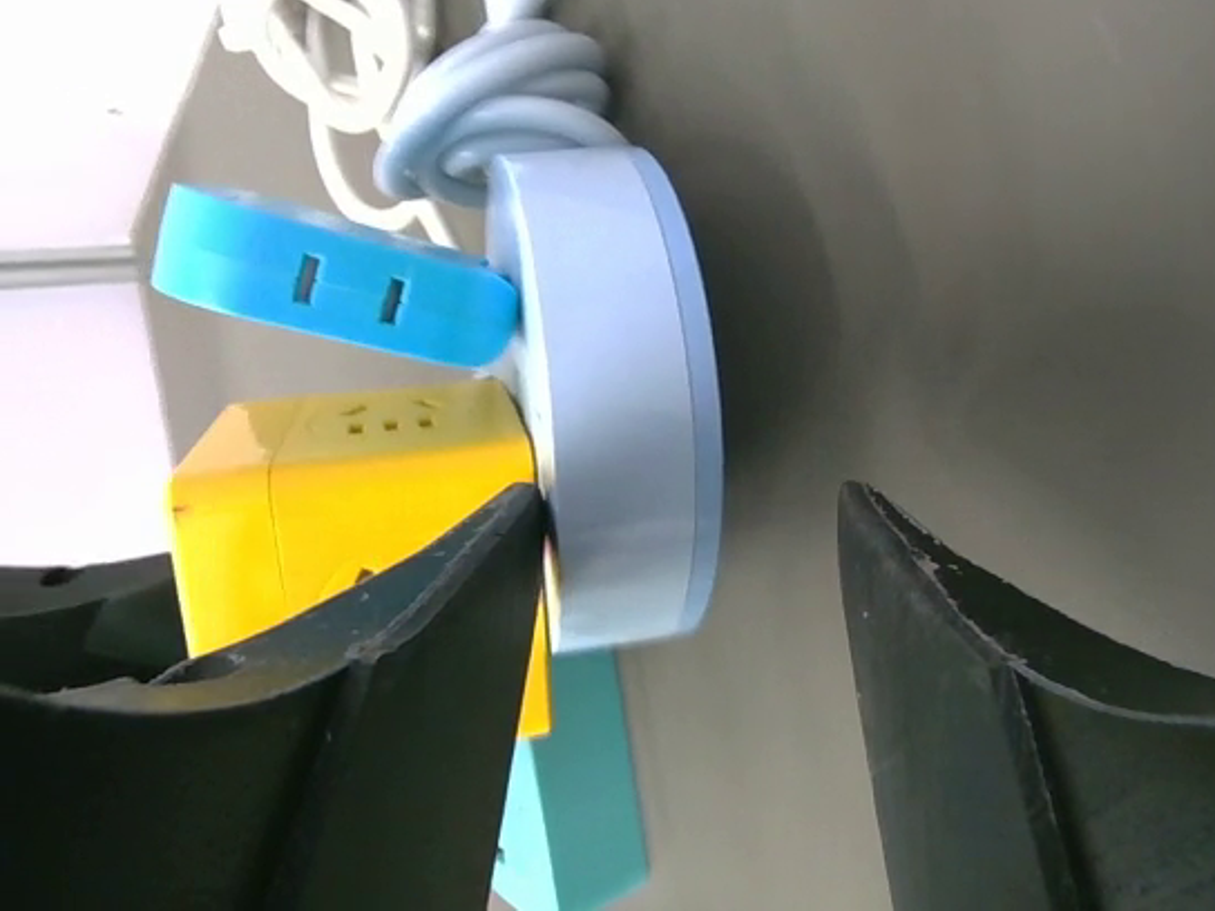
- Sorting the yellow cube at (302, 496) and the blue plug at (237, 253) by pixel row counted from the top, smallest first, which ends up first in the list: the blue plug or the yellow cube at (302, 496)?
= the blue plug
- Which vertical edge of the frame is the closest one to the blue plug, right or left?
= left
